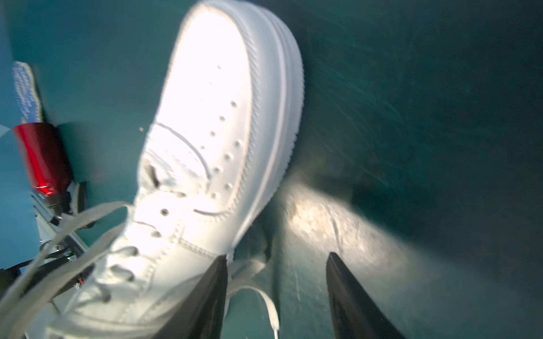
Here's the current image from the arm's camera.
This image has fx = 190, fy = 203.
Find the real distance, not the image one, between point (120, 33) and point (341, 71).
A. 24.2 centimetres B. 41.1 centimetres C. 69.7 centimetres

A

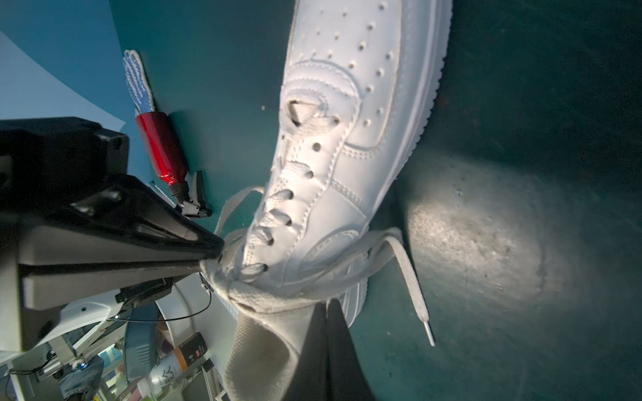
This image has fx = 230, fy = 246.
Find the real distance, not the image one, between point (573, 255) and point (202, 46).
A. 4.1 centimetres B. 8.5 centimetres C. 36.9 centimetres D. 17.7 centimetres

C

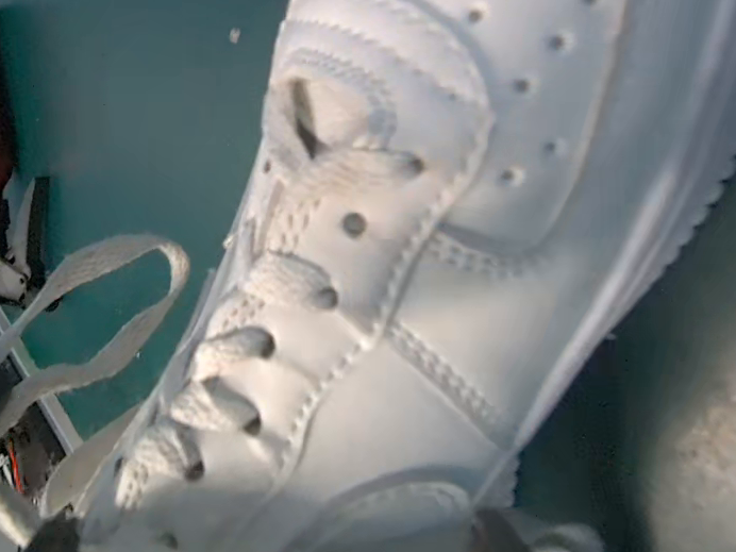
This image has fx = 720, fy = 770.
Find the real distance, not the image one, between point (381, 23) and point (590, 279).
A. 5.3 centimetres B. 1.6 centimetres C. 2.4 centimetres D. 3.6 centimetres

A

